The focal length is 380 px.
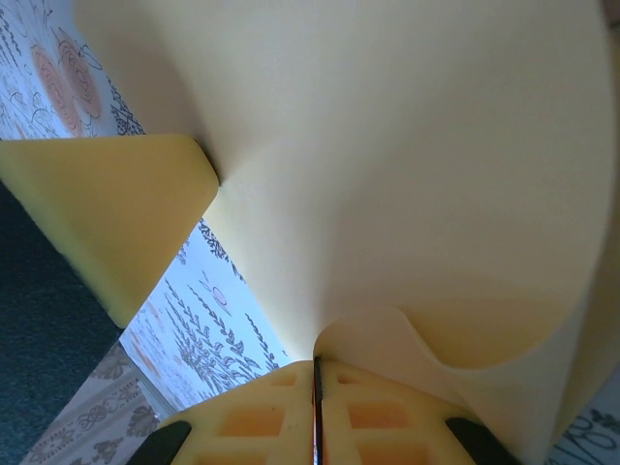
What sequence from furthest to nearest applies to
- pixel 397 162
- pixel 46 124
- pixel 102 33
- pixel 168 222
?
pixel 46 124
pixel 102 33
pixel 168 222
pixel 397 162

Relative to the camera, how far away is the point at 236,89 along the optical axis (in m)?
0.070

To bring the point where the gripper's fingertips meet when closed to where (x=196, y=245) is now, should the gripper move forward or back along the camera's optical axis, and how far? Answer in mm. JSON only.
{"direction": "forward", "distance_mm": 31}

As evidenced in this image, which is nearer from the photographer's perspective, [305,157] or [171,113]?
[305,157]

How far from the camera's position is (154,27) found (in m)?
0.080

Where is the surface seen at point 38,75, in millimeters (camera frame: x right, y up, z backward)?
(-125, 71, -170)

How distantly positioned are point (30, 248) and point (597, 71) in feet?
0.244

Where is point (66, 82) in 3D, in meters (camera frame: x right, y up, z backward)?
(-0.095, 0.058, -0.145)

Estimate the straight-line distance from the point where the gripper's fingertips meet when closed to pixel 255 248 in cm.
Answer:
3.5

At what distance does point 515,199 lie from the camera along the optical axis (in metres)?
0.042

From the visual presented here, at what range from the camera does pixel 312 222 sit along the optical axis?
0.072m

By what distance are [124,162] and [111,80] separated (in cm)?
5.8

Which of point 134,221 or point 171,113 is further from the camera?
point 171,113

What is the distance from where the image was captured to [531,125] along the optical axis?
3.8cm

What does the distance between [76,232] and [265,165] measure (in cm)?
3.5

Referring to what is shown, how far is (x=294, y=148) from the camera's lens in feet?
0.216

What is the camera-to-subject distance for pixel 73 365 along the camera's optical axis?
0.063 metres

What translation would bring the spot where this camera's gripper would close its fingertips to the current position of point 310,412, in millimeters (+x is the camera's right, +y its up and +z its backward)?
(-2, 5, 28)

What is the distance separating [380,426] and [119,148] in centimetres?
7.1

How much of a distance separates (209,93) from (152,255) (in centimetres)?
3.4

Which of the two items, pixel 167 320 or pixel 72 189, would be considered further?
pixel 167 320

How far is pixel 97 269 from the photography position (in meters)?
0.062

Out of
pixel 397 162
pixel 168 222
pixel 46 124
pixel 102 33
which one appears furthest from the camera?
pixel 46 124

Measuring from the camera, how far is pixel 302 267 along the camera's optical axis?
8.2cm

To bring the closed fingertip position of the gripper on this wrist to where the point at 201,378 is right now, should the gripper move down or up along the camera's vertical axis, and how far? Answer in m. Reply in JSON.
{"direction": "down", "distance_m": 0.051}

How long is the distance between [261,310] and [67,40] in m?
0.108

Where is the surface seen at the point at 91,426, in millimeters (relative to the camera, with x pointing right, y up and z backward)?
(-365, -321, -616)
